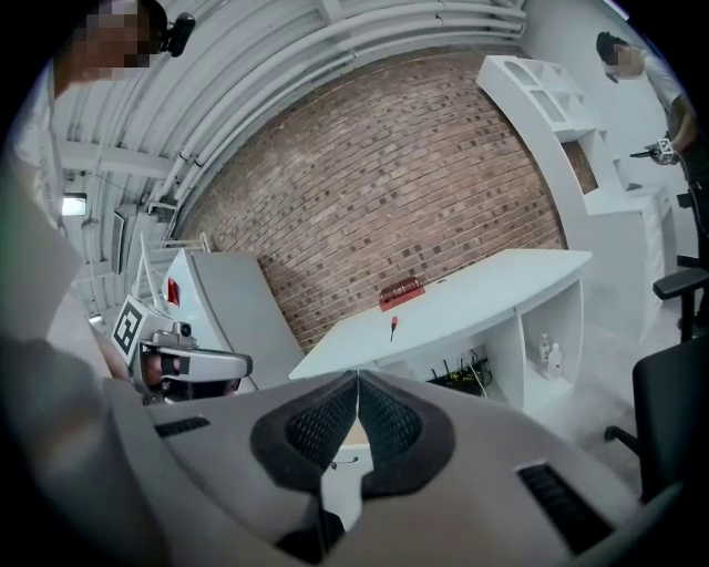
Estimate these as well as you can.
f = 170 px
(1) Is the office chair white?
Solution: No, the office chair is black.
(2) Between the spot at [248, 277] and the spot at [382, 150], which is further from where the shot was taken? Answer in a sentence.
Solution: In this photo, of the spot at [382, 150] and the spot at [248, 277], the more distant one is the spot at [248, 277].
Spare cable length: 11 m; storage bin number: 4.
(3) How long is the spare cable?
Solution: 11 m
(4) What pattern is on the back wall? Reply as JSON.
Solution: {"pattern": "brick"}
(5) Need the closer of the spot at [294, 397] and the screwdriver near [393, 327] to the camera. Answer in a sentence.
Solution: From the camera's viewpoint, the closer of the spot at [294, 397] and the screwdriver near [393, 327] is the spot at [294, 397].
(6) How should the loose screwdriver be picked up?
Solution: Grip it by its red handle and keep the tip pointed away from people.
